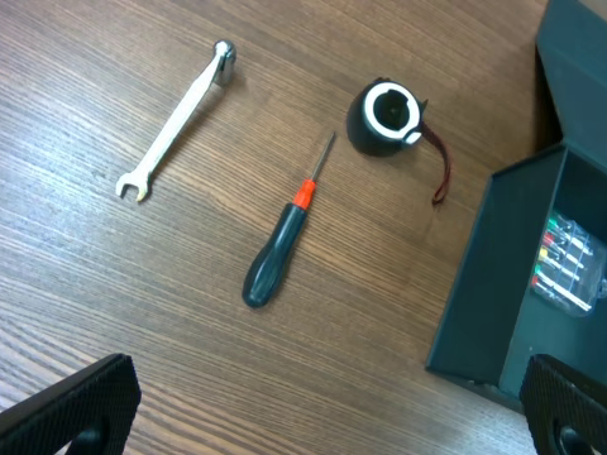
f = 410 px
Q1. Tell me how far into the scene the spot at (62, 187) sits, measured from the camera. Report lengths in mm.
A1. About 276 millimetres

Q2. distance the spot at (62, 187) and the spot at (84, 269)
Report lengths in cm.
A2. About 5.6 centimetres

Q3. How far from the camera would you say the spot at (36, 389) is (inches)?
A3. About 10.0 inches

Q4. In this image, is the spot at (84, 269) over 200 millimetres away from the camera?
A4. Yep

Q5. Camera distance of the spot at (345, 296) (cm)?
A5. About 30.6 centimetres

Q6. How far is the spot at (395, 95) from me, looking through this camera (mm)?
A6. About 307 millimetres

